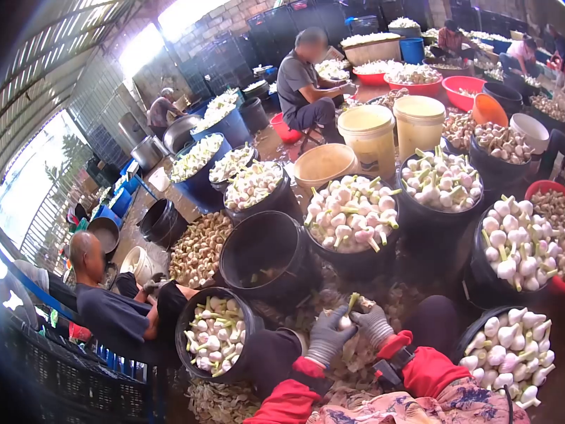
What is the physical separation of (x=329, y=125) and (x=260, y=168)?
1.947 ft

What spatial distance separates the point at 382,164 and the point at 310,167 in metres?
0.435

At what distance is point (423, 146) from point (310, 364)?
1.287 m

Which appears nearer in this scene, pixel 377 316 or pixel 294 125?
pixel 377 316

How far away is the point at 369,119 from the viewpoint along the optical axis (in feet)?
3.930

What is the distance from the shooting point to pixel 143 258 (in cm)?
133.2

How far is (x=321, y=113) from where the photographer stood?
1.336 metres

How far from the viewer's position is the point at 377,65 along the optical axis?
2.377 m

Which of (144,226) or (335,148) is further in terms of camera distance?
(144,226)

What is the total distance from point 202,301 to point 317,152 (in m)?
0.968

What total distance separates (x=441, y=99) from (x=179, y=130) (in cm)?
328.9

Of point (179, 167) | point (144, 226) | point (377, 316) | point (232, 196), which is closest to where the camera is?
point (377, 316)

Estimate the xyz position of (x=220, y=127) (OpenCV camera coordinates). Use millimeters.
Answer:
(-673, -887, 2143)

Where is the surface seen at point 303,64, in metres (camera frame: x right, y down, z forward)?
(0.114, -1.033, 1.281)

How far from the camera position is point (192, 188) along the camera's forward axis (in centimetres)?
169.6

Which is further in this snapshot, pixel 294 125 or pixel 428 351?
pixel 294 125

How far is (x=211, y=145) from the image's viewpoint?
172.2 cm

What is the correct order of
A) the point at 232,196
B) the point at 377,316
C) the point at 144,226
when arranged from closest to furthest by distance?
1. the point at 377,316
2. the point at 232,196
3. the point at 144,226

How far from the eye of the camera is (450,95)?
1429mm

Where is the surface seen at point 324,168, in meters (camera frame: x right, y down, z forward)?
(0.241, -0.258, 1.248)

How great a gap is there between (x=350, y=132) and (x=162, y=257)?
1.962m

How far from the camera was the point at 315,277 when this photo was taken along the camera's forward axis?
899 millimetres

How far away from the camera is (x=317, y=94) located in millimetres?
1300
